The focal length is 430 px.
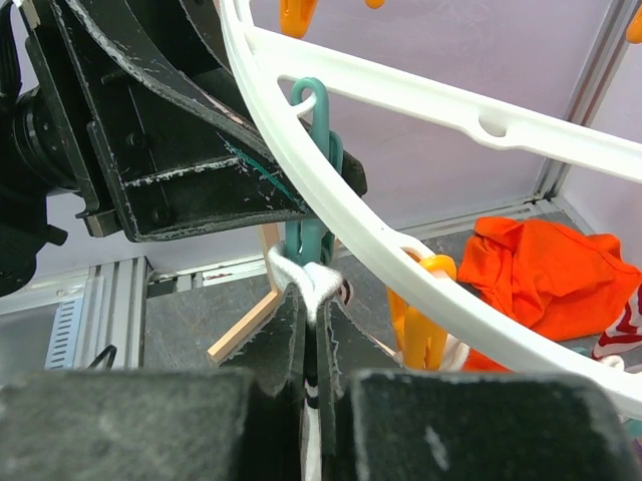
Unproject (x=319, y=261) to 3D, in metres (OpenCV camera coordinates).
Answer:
(-0.001, 0.007, 0.150)

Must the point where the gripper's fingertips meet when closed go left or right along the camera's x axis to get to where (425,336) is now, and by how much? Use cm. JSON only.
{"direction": "right", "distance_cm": 3.9}

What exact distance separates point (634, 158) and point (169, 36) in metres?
0.176

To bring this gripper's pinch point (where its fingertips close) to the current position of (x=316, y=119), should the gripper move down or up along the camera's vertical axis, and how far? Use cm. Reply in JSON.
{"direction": "up", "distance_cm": 5.6}

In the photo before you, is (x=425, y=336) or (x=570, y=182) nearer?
(x=425, y=336)

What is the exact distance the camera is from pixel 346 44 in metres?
0.532

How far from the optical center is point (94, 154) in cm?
17.1

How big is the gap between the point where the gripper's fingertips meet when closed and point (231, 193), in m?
0.048

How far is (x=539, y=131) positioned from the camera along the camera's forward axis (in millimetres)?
150

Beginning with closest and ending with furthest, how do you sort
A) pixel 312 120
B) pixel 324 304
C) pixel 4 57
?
pixel 324 304
pixel 312 120
pixel 4 57

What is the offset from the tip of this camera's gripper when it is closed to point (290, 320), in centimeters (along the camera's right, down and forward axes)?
(-0.5, 0.2, -4.4)

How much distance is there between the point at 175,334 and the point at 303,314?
558mm

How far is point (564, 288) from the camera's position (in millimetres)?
597

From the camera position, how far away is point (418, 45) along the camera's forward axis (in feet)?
1.826

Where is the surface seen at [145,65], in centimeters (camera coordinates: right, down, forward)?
(-5.8, -5.8, 14.3)

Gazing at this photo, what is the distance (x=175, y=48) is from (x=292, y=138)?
79 mm

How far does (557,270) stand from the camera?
606 mm

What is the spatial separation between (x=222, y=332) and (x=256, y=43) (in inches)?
20.83

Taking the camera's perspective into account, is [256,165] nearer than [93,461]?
No

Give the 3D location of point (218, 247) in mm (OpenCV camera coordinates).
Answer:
(-173, 11, 728)

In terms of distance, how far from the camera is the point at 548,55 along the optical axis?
0.612 m

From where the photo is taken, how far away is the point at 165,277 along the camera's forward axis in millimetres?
715

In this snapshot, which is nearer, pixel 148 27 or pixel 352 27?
pixel 148 27

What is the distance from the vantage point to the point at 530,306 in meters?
0.590

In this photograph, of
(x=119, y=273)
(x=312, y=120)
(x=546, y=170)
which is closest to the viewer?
(x=312, y=120)

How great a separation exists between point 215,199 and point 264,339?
0.086m

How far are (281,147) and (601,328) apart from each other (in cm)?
60.6
